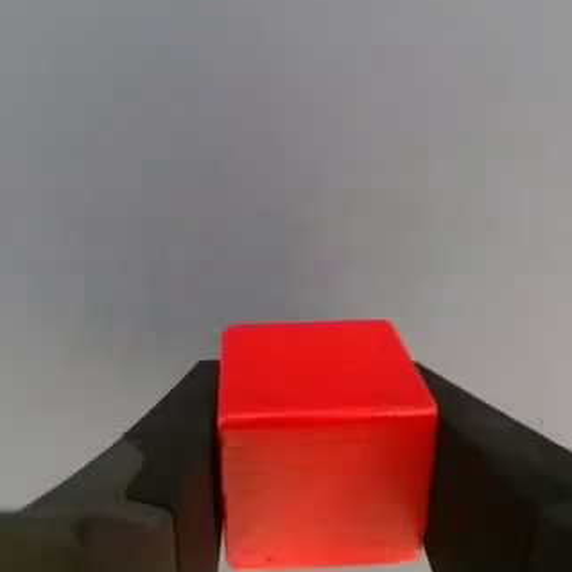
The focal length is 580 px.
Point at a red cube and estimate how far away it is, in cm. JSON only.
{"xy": [323, 442], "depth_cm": 7.6}
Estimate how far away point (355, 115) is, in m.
0.113
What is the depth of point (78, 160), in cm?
10.3
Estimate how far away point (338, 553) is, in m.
0.084
